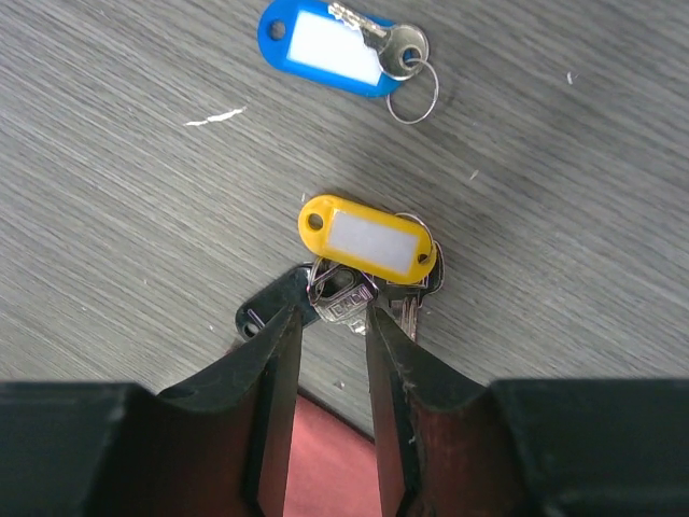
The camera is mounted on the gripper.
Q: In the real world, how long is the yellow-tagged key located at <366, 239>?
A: 49 millimetres
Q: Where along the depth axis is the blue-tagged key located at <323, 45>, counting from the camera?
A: 126 millimetres
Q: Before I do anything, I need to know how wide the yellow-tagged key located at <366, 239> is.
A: 22 millimetres
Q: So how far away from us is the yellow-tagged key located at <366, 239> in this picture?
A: 141 millimetres
